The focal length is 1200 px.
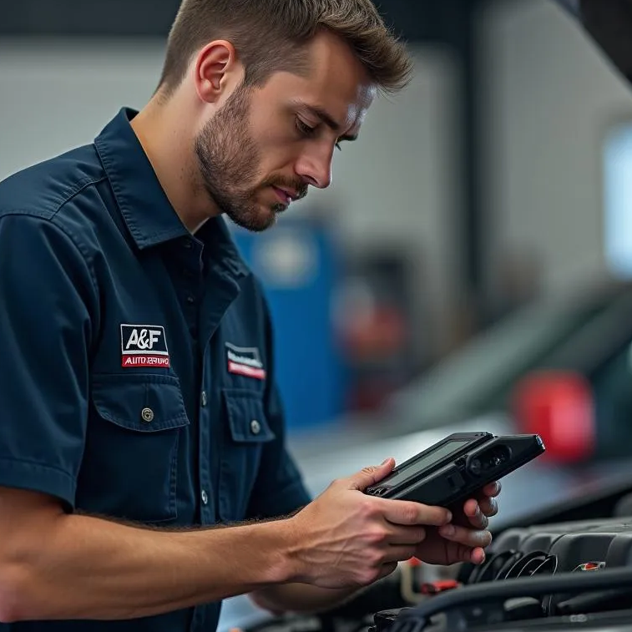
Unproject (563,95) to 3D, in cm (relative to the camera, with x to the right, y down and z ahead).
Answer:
(205, -182, 994)

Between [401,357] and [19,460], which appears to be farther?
[401,357]

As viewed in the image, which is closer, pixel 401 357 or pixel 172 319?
pixel 172 319

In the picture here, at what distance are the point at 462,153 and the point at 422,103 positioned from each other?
0.62 metres

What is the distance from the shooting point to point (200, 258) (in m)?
1.58

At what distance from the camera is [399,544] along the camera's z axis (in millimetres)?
1370

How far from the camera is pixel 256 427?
170 centimetres

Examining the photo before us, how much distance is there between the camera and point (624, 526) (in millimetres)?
1542

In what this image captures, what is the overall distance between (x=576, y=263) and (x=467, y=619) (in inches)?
347

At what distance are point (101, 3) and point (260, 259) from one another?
258 cm

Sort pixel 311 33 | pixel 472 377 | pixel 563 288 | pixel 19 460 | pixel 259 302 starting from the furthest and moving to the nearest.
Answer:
pixel 563 288, pixel 472 377, pixel 259 302, pixel 311 33, pixel 19 460

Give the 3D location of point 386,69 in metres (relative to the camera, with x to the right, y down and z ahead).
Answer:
(0.09, -0.32, 1.57)

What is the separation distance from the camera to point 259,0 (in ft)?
4.94

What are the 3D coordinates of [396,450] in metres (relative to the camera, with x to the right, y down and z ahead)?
(0.26, 0.44, 3.89)

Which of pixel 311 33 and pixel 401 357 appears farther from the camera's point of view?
pixel 401 357

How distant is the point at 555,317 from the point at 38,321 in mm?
3274

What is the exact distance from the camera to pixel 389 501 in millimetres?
1334

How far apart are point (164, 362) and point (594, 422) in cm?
248

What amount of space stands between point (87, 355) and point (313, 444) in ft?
9.83

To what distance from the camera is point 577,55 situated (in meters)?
9.78

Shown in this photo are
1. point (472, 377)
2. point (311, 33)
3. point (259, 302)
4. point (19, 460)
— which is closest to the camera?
point (19, 460)

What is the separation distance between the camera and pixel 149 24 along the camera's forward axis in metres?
9.98

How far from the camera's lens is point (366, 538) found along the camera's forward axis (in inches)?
52.3
